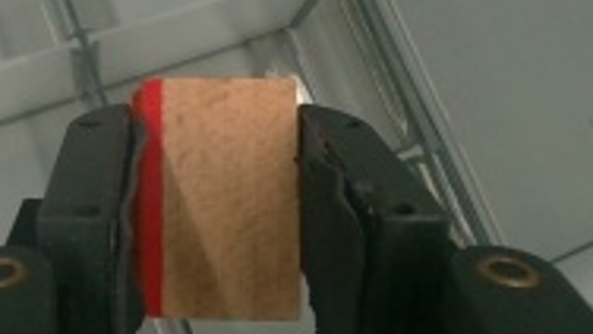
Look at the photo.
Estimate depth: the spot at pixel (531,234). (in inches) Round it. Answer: I'd say 8 inches.
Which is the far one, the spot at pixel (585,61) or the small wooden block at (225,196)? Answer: The spot at pixel (585,61) is the more distant one.
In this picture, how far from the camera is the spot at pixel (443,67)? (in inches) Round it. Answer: Close to 8 inches.
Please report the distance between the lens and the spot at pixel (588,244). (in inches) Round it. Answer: Depth: 8 inches.
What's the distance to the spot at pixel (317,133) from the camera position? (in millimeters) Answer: 87 millimeters, roughly.
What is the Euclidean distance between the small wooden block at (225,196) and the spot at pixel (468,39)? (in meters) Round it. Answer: Just about 0.15 meters.
